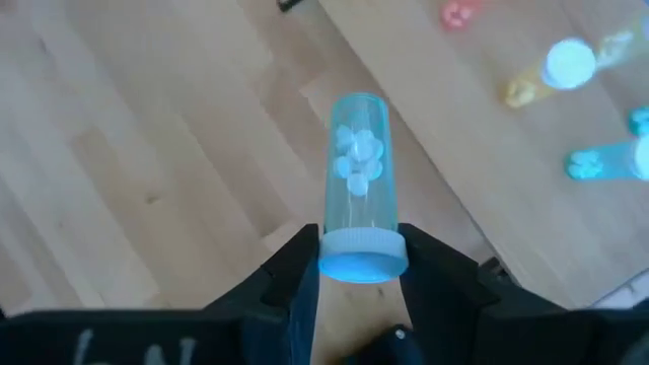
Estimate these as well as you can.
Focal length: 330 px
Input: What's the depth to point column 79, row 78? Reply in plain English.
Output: About 41.1 cm.
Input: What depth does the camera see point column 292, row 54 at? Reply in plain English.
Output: Depth: 39.8 cm.
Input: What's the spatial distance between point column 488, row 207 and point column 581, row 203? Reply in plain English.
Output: It comes to 6.5 cm.
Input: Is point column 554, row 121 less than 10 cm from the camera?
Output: nope
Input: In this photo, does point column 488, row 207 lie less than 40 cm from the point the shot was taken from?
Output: yep
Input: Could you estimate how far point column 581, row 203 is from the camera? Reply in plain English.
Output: The camera is 22.9 cm from point column 581, row 203.
